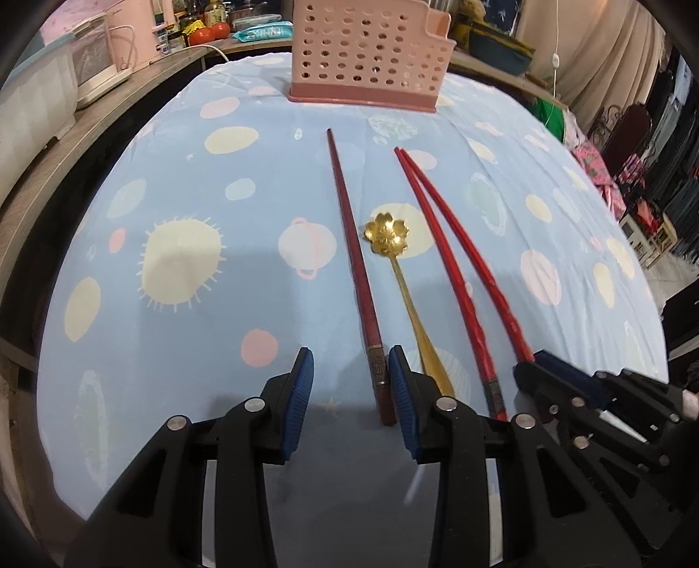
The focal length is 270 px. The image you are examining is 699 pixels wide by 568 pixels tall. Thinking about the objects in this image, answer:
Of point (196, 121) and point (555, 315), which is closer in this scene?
point (555, 315)

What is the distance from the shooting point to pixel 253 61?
0.356m

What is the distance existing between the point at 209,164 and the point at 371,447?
0.769 ft

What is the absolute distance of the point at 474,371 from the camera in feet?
0.429

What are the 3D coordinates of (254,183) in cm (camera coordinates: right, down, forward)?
(-7.1, -7.5, 18.2)

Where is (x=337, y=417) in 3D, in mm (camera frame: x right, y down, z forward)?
(-6, 63, 115)

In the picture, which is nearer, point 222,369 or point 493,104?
point 222,369

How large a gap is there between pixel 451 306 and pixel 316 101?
10.37 inches

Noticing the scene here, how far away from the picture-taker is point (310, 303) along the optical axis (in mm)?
142

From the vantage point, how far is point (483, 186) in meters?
0.210

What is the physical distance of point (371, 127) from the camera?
0.235 metres

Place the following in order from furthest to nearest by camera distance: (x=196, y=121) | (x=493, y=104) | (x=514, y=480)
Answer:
(x=493, y=104) > (x=196, y=121) > (x=514, y=480)

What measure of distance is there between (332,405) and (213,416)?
5.9cm

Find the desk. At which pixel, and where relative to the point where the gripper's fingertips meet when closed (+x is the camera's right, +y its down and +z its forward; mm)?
(184, 306), offset (-94, -22, 0)

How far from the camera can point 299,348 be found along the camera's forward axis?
5.09 inches

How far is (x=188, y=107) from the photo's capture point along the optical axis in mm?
246

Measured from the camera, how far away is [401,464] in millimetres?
105

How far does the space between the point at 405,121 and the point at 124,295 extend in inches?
11.85
